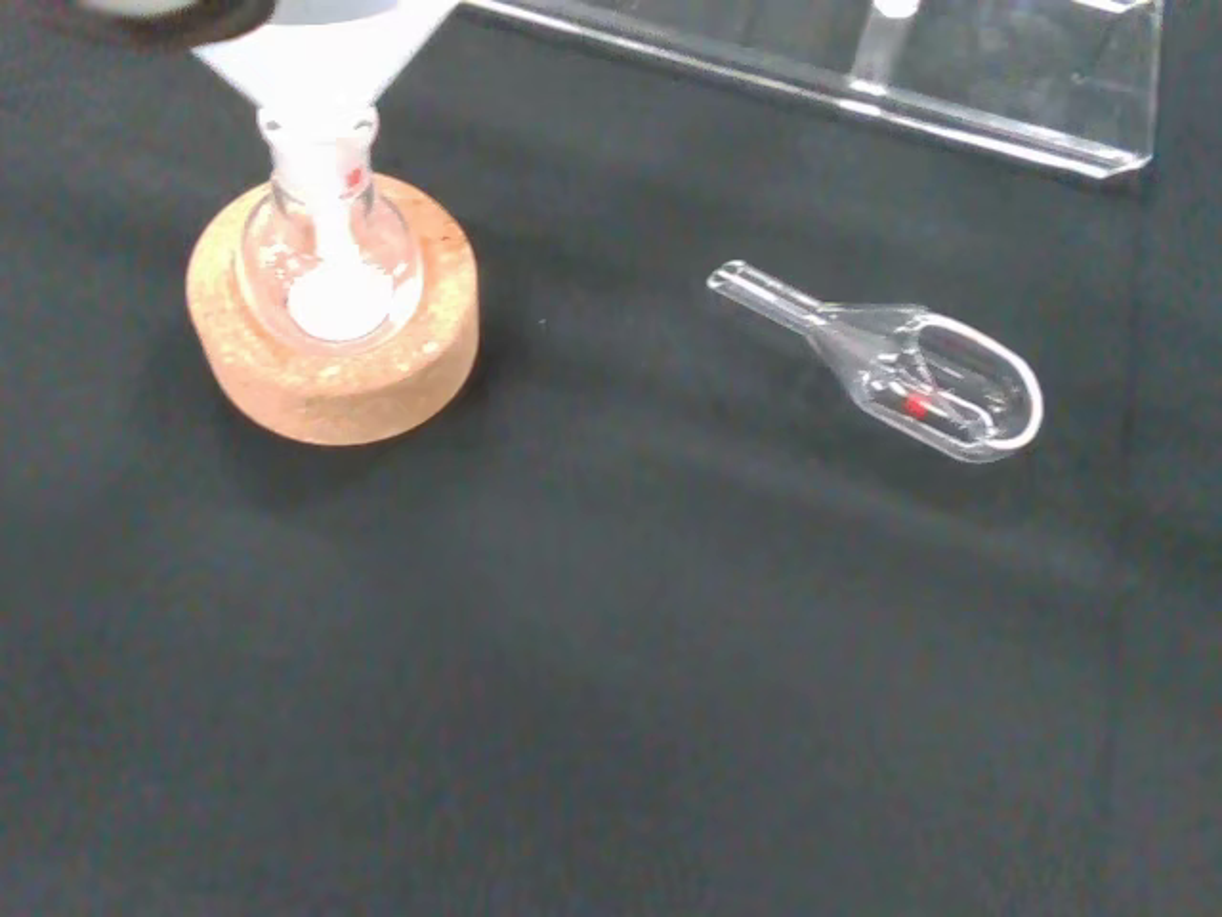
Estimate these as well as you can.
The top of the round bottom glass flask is 10 cm above the table.
